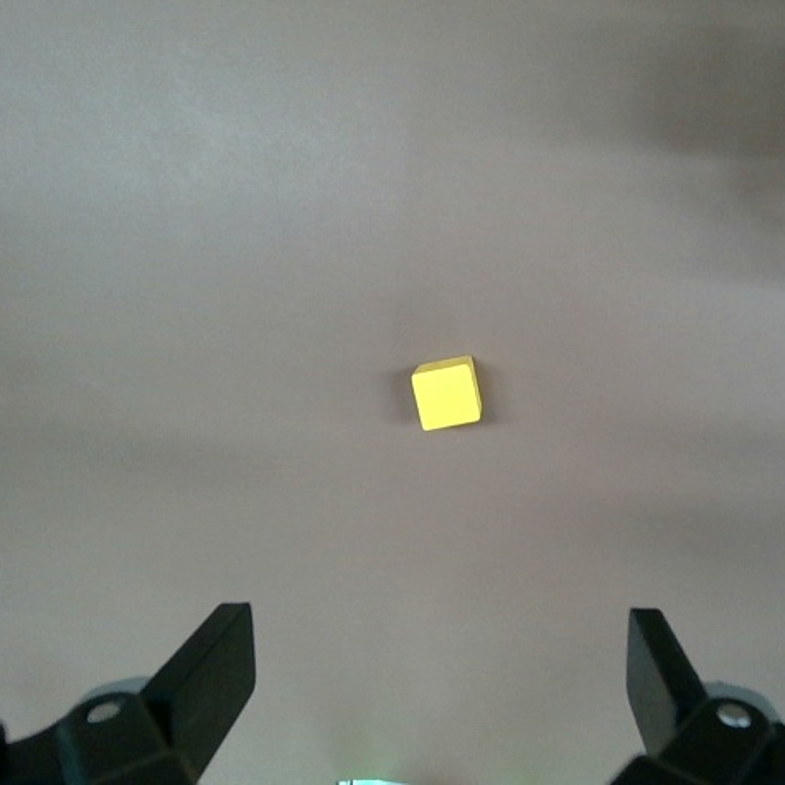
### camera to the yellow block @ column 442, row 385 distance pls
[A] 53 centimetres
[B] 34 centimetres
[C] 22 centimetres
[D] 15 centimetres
[A] 53 centimetres

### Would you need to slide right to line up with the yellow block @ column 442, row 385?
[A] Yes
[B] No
[B] No

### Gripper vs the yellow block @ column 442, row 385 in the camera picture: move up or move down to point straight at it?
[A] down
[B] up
[B] up

